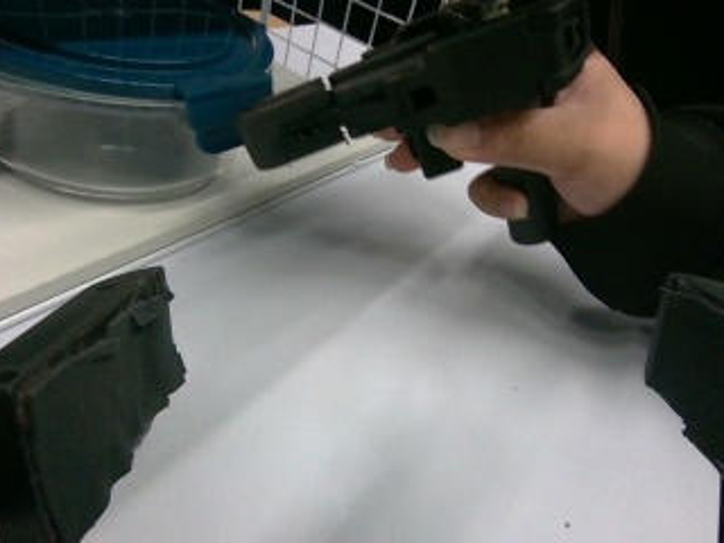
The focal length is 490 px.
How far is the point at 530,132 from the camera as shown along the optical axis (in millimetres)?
193

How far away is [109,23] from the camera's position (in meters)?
0.224

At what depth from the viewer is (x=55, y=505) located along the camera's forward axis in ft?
0.196

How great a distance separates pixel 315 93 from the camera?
0.630 ft

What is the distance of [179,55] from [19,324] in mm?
133

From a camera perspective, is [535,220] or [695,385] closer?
[695,385]

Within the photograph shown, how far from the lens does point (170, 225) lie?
9.35 inches

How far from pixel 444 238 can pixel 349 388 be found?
0.468 feet

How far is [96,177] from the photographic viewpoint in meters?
0.223

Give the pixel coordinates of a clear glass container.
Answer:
(98, 141)

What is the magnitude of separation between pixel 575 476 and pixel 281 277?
0.163 meters

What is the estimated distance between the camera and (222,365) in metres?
0.203

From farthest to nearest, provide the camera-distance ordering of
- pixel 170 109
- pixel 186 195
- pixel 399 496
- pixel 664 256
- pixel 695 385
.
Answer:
1. pixel 186 195
2. pixel 664 256
3. pixel 170 109
4. pixel 399 496
5. pixel 695 385

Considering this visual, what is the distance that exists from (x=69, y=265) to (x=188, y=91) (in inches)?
3.41

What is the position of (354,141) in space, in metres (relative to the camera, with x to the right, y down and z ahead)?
(-0.006, -0.094, 0.356)

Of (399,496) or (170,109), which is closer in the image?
(399,496)

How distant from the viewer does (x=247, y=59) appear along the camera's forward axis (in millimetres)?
238

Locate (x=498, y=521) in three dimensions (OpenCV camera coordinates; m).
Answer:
(0.052, 0.095, 0.185)
